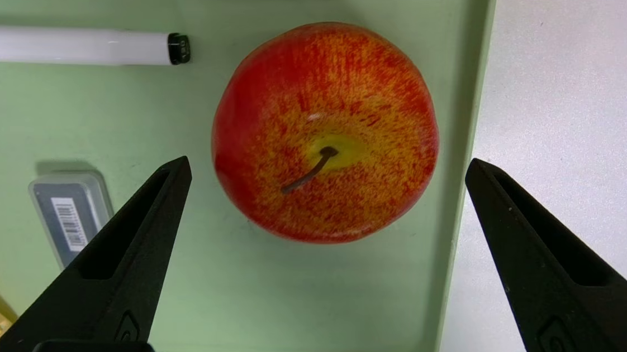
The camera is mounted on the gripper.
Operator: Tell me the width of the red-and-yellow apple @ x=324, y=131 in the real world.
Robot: about 2.8 inches
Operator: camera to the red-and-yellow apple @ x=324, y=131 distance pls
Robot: about 4.2 inches
